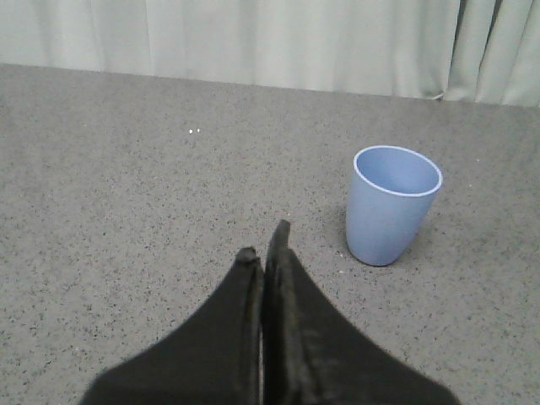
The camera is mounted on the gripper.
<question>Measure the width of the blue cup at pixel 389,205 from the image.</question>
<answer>about 71 mm</answer>
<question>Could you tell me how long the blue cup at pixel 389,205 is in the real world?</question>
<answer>about 119 mm</answer>
